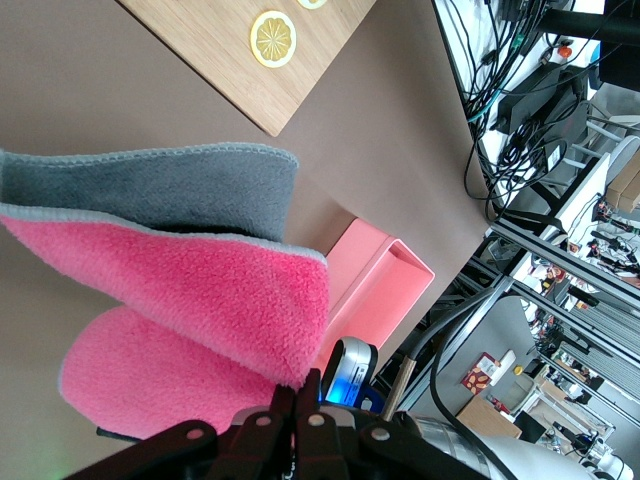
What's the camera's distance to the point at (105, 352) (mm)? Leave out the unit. 177
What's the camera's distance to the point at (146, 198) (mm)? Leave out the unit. 154
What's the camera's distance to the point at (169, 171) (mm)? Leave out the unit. 153
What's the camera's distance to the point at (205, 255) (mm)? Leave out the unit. 152
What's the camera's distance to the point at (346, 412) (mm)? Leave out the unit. 185
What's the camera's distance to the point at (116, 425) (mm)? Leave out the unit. 178
